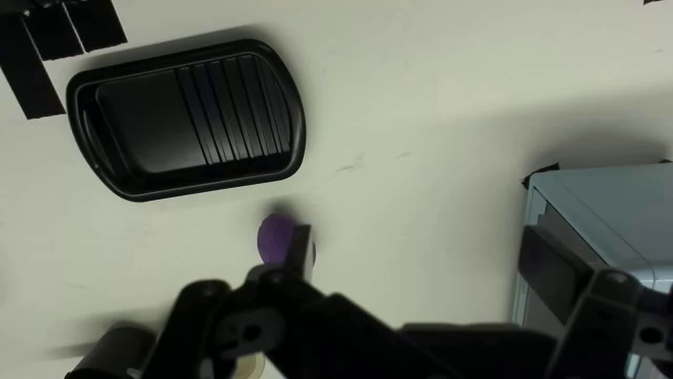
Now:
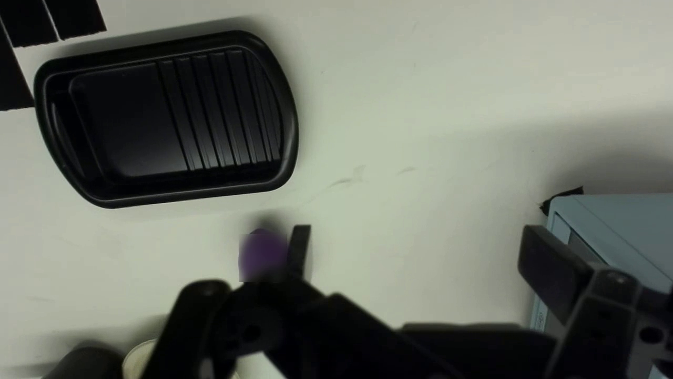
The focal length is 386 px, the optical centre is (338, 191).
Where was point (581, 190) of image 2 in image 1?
[558, 166]
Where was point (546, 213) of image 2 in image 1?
[526, 188]
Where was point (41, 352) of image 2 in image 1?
[79, 334]
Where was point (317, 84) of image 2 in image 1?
[320, 82]
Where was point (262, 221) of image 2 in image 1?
[275, 207]
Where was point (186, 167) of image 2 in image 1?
[205, 162]
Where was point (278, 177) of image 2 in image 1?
[289, 167]
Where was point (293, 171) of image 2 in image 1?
[302, 161]
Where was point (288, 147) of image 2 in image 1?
[296, 140]
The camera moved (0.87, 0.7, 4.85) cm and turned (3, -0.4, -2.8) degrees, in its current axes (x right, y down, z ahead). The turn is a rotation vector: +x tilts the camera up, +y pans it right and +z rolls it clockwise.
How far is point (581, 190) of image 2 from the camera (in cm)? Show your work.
Match in image 1: (558, 166)
Lens distortion: small
With the camera's turn undone = (558, 166) rotated by (-3, 0.4, 2.8) degrees = (562, 197)
Disparity in x = 562 - 581 = -19 px
Pixels from centre = 562 - 338 = 224 px
Depth = (focal length * move right - pixels from centre * move ahead) / disparity = (386 * 0.87 - 224 * 4.85) / (-19) = (335.82 - 1086.4) / (-19) = -750.58 / (-19) = 39.5 cm
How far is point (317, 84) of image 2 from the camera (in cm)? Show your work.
Match in image 1: (320, 82)
Lens distortion: small
With the camera's turn undone = (320, 82) rotated by (-3, 0.4, 2.8) degrees = (328, 103)
Disparity in y = 103 - 84 = 19 px
Pixels from centre = 103 - 191 = -88 px
Depth = (focal length * move down - pixels from centre * move ahead) / disparity = (386 * 0.7 - (-88) * 4.85) / 19 = (270.2 - (-426.8)) / 19 = 697 / 19 = 36.7 cm
